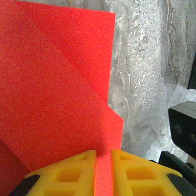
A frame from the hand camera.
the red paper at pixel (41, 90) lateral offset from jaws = 0.024 m to the left
